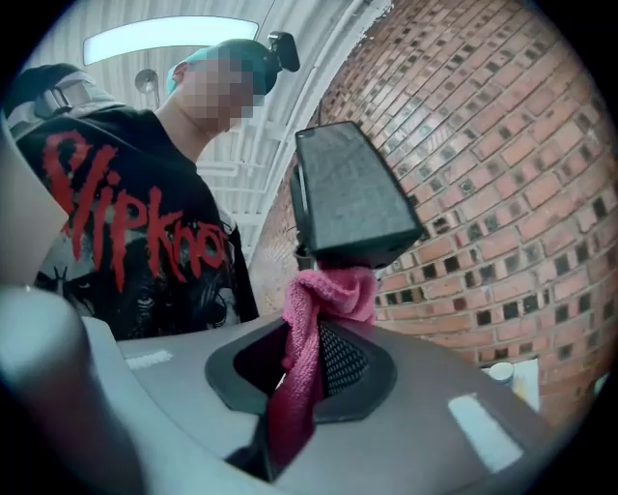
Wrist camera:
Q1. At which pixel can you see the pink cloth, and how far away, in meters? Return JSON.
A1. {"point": [319, 301], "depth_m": 0.10}

